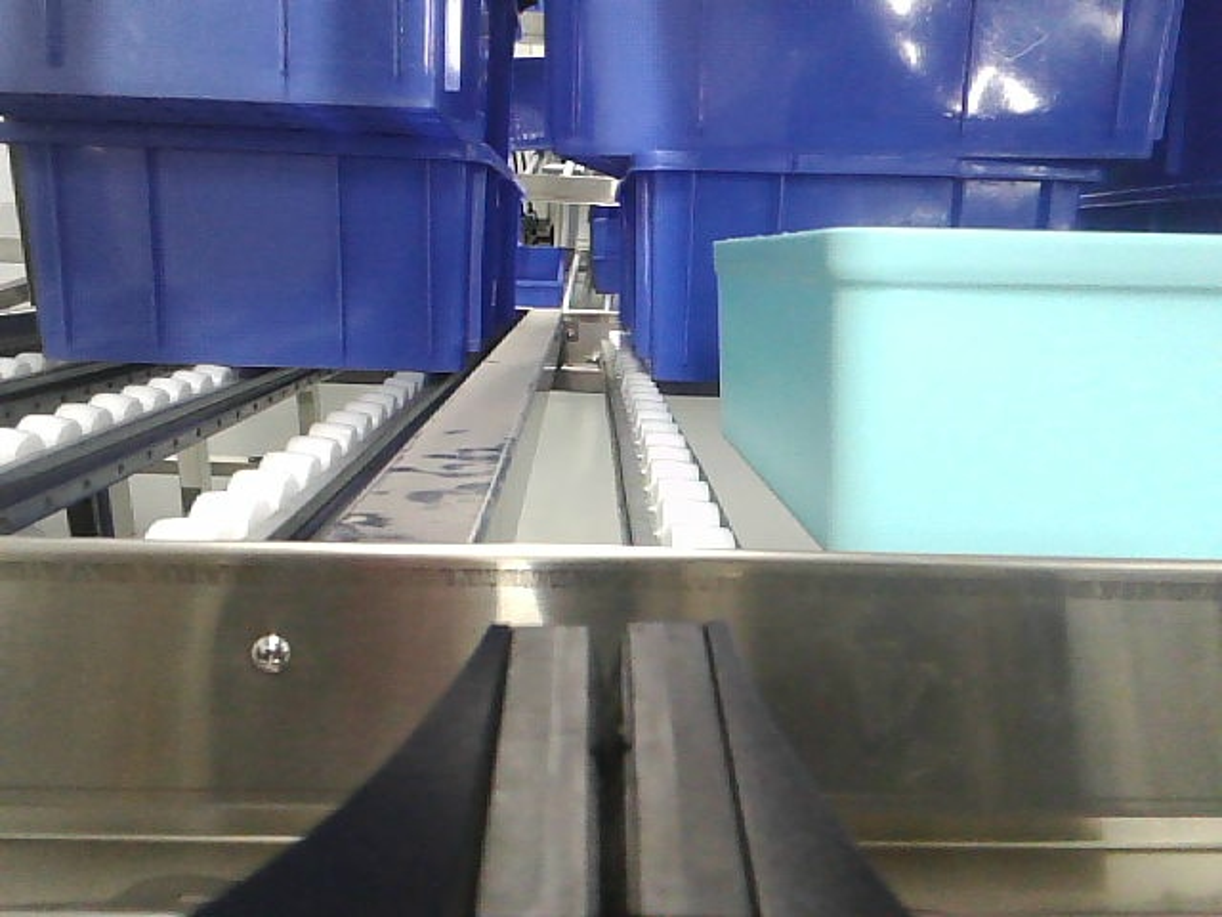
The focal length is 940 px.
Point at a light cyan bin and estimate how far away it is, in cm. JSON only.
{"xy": [940, 390], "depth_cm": 28.1}
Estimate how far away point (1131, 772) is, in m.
0.24
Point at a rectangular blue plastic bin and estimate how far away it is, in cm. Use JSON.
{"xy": [188, 243], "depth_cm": 68.1}
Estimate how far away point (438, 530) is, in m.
0.28
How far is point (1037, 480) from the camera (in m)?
0.28
